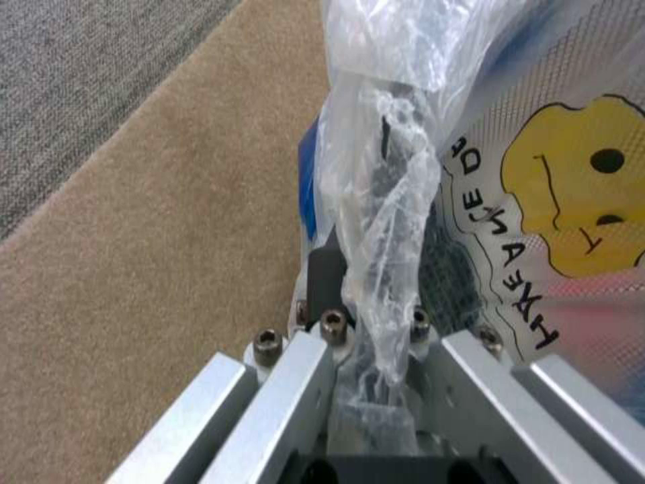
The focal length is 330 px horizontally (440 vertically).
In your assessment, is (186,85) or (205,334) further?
(186,85)

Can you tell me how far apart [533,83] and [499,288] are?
0.112 metres

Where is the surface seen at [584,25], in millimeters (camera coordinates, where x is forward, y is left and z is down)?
(152, -124, -77)

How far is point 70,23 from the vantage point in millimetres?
397

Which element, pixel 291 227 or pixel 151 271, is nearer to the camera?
pixel 151 271

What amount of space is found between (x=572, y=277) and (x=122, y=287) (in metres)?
0.366

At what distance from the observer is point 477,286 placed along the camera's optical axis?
251 millimetres

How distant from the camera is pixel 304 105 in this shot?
0.437 m

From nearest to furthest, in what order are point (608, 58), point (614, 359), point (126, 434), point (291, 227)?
point (608, 58), point (614, 359), point (126, 434), point (291, 227)

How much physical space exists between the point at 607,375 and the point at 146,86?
1.564ft

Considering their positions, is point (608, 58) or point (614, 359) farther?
point (614, 359)

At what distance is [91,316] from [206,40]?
293mm

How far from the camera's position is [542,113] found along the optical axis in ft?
0.594

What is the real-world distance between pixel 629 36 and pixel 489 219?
10.6 cm

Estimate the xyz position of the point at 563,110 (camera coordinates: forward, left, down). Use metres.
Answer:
(0.175, -0.131, -0.054)

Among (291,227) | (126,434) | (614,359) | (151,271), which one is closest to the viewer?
(614,359)

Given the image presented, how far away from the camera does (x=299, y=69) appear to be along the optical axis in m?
0.456

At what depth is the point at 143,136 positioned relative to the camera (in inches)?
14.46

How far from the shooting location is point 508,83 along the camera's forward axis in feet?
0.589

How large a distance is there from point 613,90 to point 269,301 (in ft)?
0.946

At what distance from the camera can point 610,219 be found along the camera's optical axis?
0.184 m

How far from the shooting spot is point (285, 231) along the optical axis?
1.220 ft

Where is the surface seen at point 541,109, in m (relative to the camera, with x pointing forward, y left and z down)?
(0.180, -0.122, -0.056)
